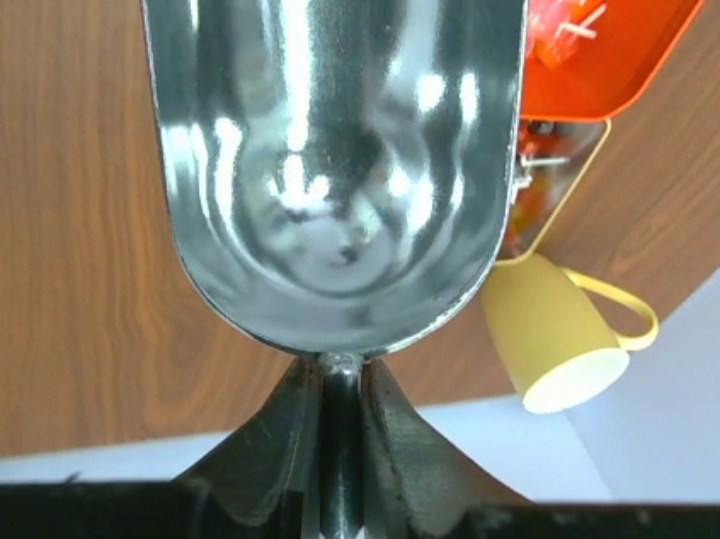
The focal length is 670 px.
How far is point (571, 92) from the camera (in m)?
0.349
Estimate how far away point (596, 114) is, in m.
0.337
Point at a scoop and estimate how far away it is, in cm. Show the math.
Location: (332, 11)
Opposite edges: (157, 112), (516, 112)
Apparent size = 516 − 157 = 359 px
Physical size ≈ 6.7 cm
Distance = focal length × physical size / apparent size = 670 × 6.7 / 359 = 12.5 cm
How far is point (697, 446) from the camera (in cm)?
68.7
